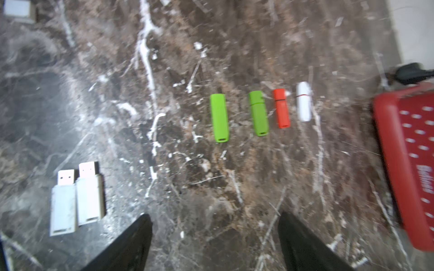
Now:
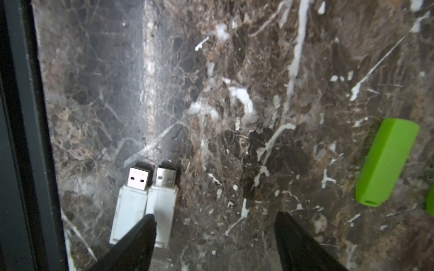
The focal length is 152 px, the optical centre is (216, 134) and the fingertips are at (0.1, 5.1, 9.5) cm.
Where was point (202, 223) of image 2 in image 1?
[126, 195]
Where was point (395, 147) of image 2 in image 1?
[217, 107]
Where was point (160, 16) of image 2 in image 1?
[62, 79]
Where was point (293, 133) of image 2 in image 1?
[165, 118]
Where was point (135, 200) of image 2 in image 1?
[66, 192]
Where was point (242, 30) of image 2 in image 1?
[115, 75]
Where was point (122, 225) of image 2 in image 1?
[59, 216]
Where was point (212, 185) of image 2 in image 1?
[125, 165]
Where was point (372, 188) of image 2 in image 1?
[216, 130]
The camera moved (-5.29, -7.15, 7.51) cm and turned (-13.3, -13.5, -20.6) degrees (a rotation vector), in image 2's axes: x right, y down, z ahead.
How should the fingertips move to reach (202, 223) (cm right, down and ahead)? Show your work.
Match in image 1: (126, 195)
Lens distortion: small
Without the rotation = (126, 195) rotated by (13.3, 13.5, 20.6) degrees = (164, 129)
Shift in y = 129 - 223 = -94 px
Pixels from centre = 129 - 134 = -5 px
Depth = (focal length × move down - pixels from centre × move ahead) / shift = (152 × (-7.15) - (-5) × 7.51) / (-94) = (-1086.8 - (-37.55)) / (-94) = -1049.25 / (-94) = 11.2 cm
Right of the camera ≈ -1.1 cm
Down from the camera ≈ 6.1 cm
From the fingertips = (right, down, depth) - fingertips = (-1.1, 6.1, 11.2) - (0.1, 5.1, 9.5) = (-1.2, 1.0, 1.7) cm
Would the fingertips close on that exact spot? maybe
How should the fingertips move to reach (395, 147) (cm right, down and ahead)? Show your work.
Match in image 1: (217, 107)
Lens distortion: small
Without the rotation = (217, 107) rotated by (13.3, 13.5, 20.6) degrees = (272, 76)
Shift in x = 272 - 395 = -123 px
Pixels from centre = 272 - 216 = 56 px
Depth = (focal length × move right - pixels from centre × move ahead) / shift = (152 × (-5.29) - 56 × 7.51) / (-123) = (-804.08 - 420.56) / (-123) = -1224.64 / (-123) = 10.0 cm
Right of the camera = (x - centre x) × depth / focal length = (395 - 216) × 10.0 / 152 = 11.8 cm
Down from the camera = (y - centre y) × depth / focal length = (147 - 134) × 10.0 / 152 = 0.9 cm
From the fingertips = (right, down, depth) - fingertips = (11.8, 0.9, 10.0) - (0.1, 5.1, 9.5) = (11.7, -4.2, 0.5) cm
Would the fingertips close on that exact spot? no
